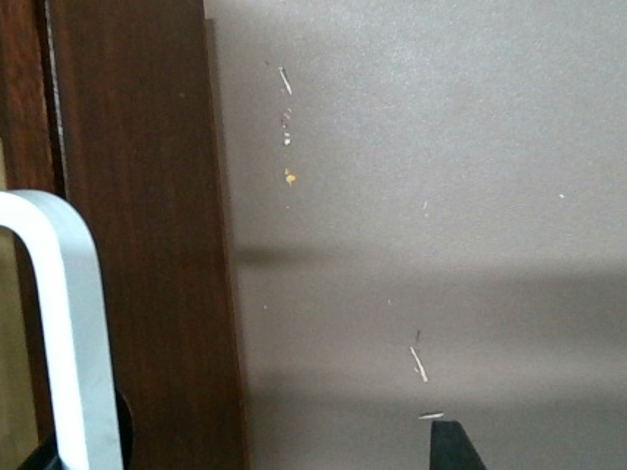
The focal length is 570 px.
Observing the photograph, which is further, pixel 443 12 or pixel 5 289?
pixel 443 12

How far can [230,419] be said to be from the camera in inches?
10.42

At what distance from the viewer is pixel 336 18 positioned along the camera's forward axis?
0.250m

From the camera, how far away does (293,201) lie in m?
0.266

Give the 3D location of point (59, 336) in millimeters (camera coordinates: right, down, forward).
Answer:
(-55, 22, 121)

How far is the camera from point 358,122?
0.253 m

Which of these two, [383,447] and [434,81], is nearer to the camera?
[434,81]

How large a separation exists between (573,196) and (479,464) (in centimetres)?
14.3

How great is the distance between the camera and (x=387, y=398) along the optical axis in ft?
0.872

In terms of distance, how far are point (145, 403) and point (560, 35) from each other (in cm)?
21.1

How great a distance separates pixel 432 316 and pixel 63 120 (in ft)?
0.560

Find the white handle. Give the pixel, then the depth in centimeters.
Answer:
(69,346), 12.0 centimeters

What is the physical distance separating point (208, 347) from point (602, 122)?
0.614 feet

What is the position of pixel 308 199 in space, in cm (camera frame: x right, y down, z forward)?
(-0.3, -1.7, 26.4)

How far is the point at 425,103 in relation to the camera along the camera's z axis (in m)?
0.244

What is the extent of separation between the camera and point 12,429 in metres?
0.140

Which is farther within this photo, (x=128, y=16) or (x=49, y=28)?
(x=128, y=16)

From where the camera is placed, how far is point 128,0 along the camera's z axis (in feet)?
0.655
